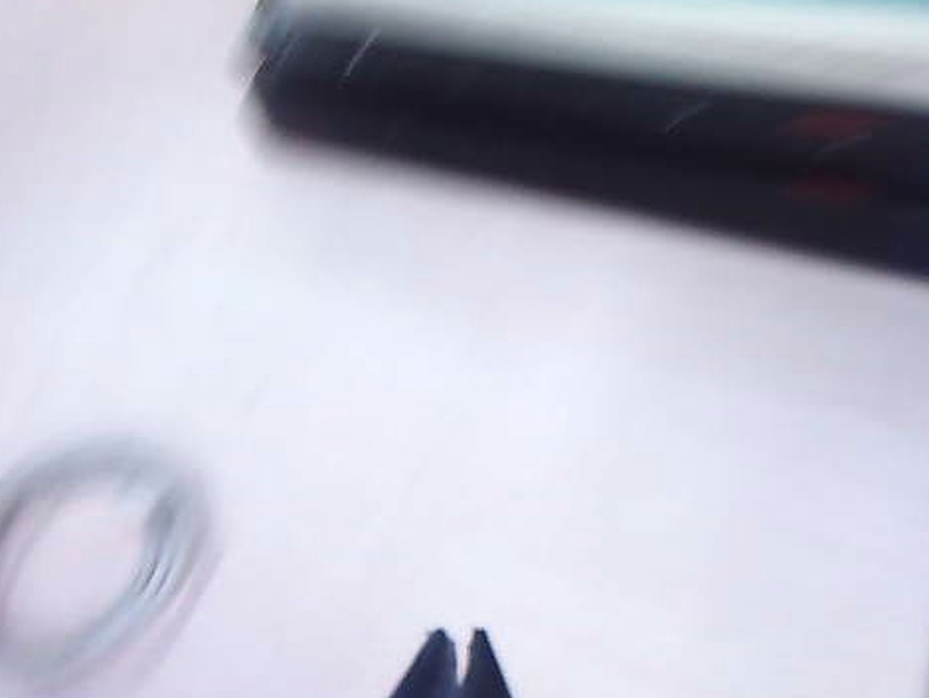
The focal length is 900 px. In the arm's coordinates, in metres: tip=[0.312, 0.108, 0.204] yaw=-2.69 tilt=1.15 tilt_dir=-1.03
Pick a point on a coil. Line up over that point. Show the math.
Coil: at (78, 560)
Going straight down, the gripper lands: below the picture
Error right in the picture ≈ -0.185 m
Error up in the picture ≈ 0.068 m
Picture right, in the arm's axes = (cos(yaw), sin(yaw)) = (cos(-2.69), sin(-2.69)) = (-0.900, -0.436)
Picture up, in the arm's axes = (-sin(yaw), cos(yaw)) = (0.436, -0.900)
Move = error right · picture right + error up · picture up = -0.185 · (-0.900, -0.436) + 0.068 · (0.436, -0.900) = (0.196, 0.019) m
New position = tip + move = (0.312, 0.108) + (0.196, 0.019) = (0.508, 0.127) m
Length of the move = √(0.196² + 0.019²) = 0.197 m
Lined up already (within 0.02 m)? 0.197 ≥ 0.02, so no
